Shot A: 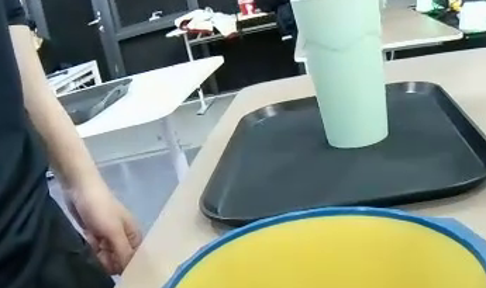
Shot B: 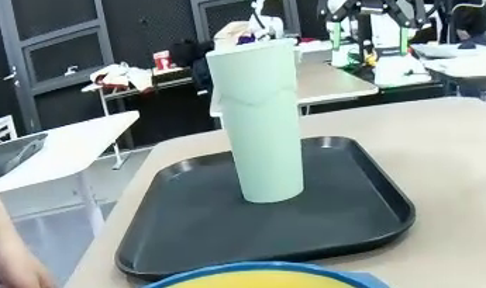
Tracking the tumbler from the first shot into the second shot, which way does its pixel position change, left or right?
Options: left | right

left

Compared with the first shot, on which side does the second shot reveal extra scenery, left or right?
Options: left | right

right

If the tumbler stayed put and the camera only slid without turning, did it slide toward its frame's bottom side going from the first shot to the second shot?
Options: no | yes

no

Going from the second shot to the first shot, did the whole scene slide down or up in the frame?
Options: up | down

up

